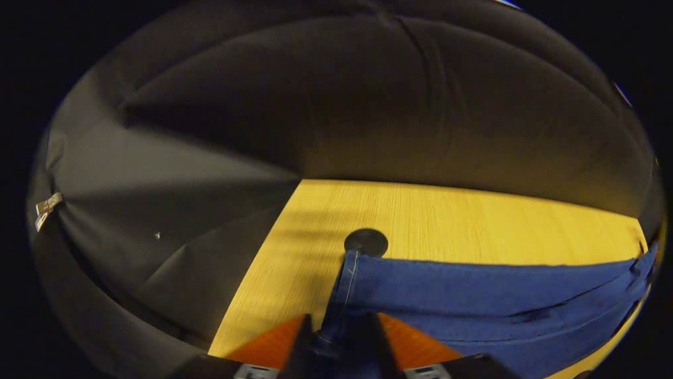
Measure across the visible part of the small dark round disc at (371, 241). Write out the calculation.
Real size ≈ 5.9 cm
Opposite edges: (346, 237), (388, 245)
Size in the image = √((388 − 346)² + (245 − 237)²) = 43 px
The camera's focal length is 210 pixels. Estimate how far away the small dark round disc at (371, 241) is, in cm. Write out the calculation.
Depth = focal length × real size ÷ size in the image = 210 × 5.9 ÷ 43 = 28.8 cm
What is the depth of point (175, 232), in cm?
35.9
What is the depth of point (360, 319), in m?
0.202
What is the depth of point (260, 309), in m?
0.223
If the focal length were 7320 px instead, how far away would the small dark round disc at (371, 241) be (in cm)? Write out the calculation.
Depth = focal length × real size ÷ size in the image = 7320 × 5.9 ÷ 43 = 1004.4 cm
